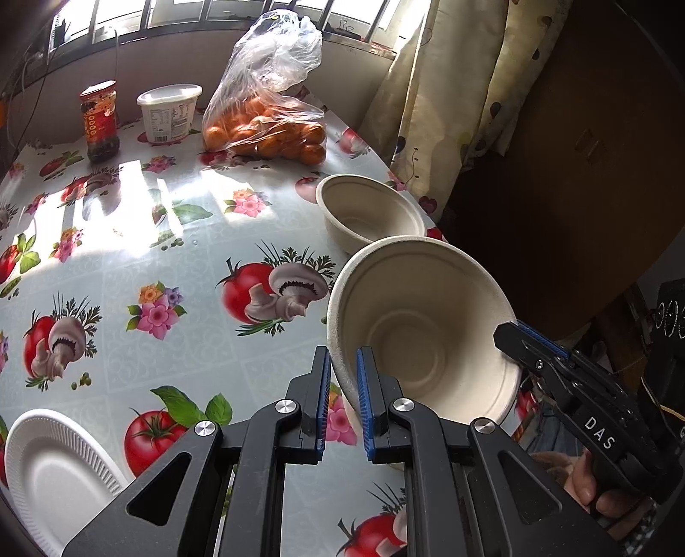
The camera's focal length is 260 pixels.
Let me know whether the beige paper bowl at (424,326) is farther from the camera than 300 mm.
No.
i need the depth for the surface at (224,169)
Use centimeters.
32.3 cm.
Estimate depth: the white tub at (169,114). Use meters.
0.284 m.
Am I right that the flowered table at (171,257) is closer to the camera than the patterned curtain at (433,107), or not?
Yes.
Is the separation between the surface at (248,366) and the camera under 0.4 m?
Yes.
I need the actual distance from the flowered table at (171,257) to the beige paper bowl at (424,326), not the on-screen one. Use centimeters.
24.1 cm.
